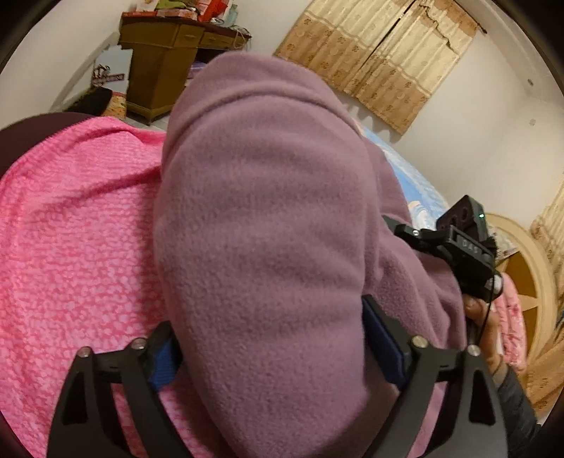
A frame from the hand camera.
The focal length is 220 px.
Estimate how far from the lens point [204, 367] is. around 66mm
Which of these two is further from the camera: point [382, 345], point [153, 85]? point [153, 85]
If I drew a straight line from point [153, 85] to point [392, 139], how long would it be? around 2032mm
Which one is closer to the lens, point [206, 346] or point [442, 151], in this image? point [206, 346]
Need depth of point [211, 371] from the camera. around 65mm
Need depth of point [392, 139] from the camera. around 1698mm
